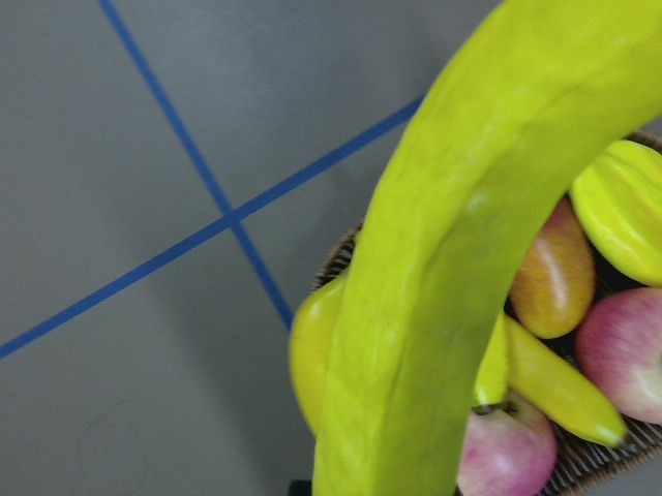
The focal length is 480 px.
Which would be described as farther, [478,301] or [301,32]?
[301,32]

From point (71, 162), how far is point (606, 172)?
416 millimetres

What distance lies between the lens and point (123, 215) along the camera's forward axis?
41.1 centimetres

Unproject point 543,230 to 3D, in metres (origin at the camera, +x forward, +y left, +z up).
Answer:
(0.306, -0.136, 0.010)

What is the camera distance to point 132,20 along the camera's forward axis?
41.0 centimetres

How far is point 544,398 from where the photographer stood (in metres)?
0.300

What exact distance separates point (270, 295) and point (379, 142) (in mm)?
155

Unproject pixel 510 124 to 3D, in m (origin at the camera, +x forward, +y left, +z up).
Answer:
(0.095, -0.036, 0.024)

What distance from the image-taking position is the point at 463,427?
0.115m

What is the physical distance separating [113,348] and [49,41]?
27.6 cm

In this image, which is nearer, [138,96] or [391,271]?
[391,271]

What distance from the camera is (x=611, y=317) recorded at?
0.972 ft

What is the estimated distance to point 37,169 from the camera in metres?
0.419

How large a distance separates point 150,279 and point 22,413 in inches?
6.67

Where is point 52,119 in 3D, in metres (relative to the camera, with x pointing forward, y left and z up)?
(0.418, 0.245, 0.112)

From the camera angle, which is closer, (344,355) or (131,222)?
(344,355)

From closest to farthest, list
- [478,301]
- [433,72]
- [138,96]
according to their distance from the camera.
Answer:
[478,301], [433,72], [138,96]

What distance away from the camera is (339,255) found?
0.367 meters

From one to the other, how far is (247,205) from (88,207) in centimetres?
14.2

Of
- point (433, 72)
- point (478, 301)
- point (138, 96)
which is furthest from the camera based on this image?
point (138, 96)

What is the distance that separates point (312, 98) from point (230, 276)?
16.3 centimetres

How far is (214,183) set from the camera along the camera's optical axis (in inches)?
15.86

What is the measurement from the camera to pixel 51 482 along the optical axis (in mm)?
417
